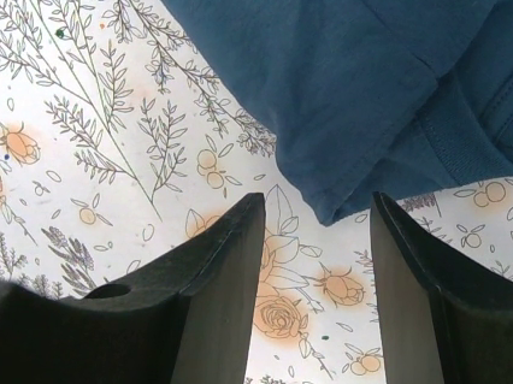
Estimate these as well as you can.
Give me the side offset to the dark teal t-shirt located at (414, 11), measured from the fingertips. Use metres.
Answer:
The lateral move that lines the hand up with the dark teal t-shirt located at (414, 11) is 0.033 m to the right.
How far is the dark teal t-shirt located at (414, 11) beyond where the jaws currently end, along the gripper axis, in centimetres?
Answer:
Moving straight along its axis, the tool tip reaches the level of the dark teal t-shirt located at (414, 11) after 5.8 cm.
